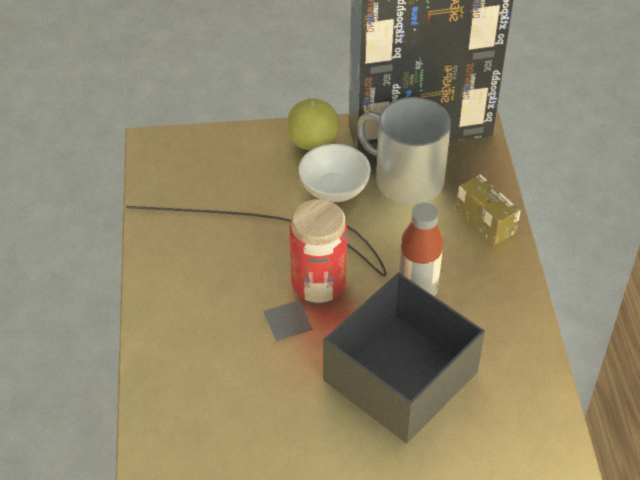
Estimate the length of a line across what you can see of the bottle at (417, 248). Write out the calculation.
Actual size ≈ 4.6 cm
Opposite edges: (401, 246), (441, 251)
Size in pixels = √((441 − 401)² + (251 − 246)²) = 40 px
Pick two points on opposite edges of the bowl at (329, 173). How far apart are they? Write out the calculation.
Actual size ≈ 9.3 cm
Opposite edges: (299, 173), (369, 173)
Size in pixels = 369 − 299 = 70 px
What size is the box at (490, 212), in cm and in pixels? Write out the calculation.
Actual size ≈ 9.2 cm
Opposite edges: (461, 185), (513, 234)
Size in pixels = √((513 − 461)² + (234 − 185)²) = 71 px
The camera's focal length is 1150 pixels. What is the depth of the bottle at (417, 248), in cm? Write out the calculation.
Depth = focal length × actual size ÷ size in pixels = 1150 × 4.6 ÷ 40 = 132.2 cm
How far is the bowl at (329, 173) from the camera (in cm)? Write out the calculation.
Depth = focal length × actual size ÷ size in pixels = 1150 × 9.3 ÷ 70 = 152.8 cm
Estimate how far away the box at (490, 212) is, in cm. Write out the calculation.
Depth = focal length × actual size ÷ size in pixels = 1150 × 9.2 ÷ 71 = 149.0 cm
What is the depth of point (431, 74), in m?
1.489
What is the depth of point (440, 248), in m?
1.324
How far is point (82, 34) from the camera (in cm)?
319.2
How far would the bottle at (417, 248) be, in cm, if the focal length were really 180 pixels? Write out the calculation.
Depth = focal length × actual size ÷ size in pixels = 180 × 4.6 ÷ 40 = 20.7 cm
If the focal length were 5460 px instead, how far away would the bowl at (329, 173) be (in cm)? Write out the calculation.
Depth = focal length × actual size ÷ size in pixels = 5460 × 9.3 ÷ 70 = 725.4 cm
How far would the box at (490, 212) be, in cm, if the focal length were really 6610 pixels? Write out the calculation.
Depth = focal length × actual size ÷ size in pixels = 6610 × 9.2 ÷ 71 = 856.5 cm
